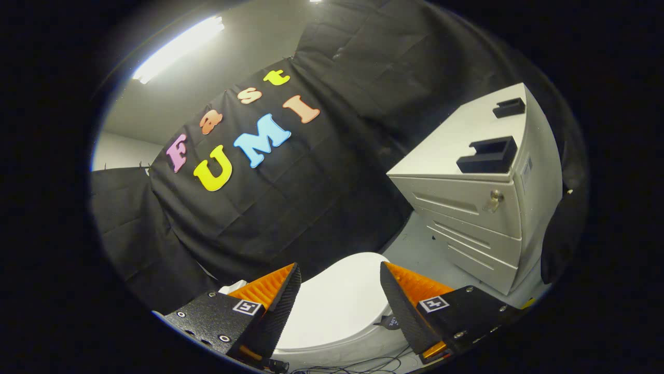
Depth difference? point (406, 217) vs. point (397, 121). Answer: about 34.7 cm
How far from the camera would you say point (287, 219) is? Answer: about 108.7 cm
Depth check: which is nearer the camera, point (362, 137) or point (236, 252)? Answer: point (236, 252)
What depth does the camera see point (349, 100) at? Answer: about 107.7 cm
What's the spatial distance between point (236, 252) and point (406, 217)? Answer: about 135.5 cm
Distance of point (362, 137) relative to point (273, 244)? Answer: about 108.9 cm
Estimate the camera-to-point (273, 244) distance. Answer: about 104.6 cm
